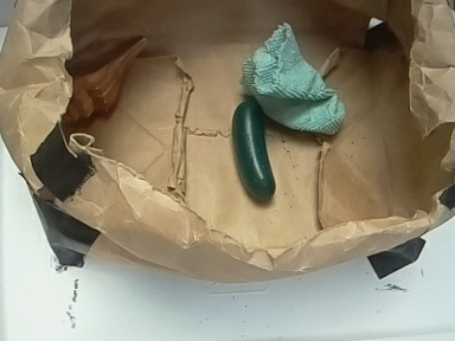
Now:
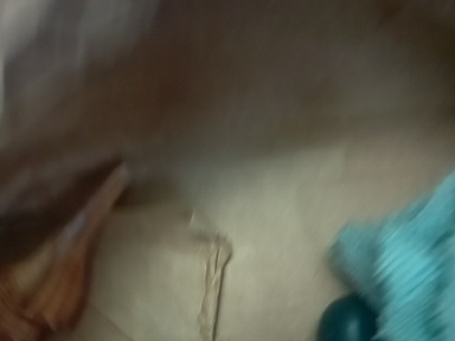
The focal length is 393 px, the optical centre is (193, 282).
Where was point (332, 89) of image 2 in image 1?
[246, 14]
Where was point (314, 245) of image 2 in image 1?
[234, 86]
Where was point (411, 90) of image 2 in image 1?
[282, 19]
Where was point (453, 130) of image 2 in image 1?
[301, 41]
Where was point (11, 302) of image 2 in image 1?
[85, 85]
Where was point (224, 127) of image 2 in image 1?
[195, 26]
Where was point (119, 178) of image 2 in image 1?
[141, 44]
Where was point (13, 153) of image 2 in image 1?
[97, 17]
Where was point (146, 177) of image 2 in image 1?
[154, 46]
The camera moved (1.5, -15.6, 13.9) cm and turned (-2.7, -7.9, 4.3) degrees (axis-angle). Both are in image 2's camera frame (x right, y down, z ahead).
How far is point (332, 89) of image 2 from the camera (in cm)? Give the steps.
Match in image 1: (246, 14)
Lens distortion: too large to triangulate
Depth by eye ≈ 13.4 cm
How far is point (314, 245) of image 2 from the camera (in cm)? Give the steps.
Match in image 1: (234, 86)
Lens distortion: small
Corrected for the turn = (234, 86) rotated by (2.7, 7.9, -4.3) degrees = (275, 53)
Parallax in y = 53 - 245 = -192 px
Pixels from centre = 53 - 282 = -229 px
Depth = (focal length × move down - pixels from centre × move ahead) / parallax = (393 × (-15.6) - (-229) × 13.9) / (-192) = (-6130.8 - (-3183.1)) / (-192) = -2947.7 / (-192) = 15.4 cm
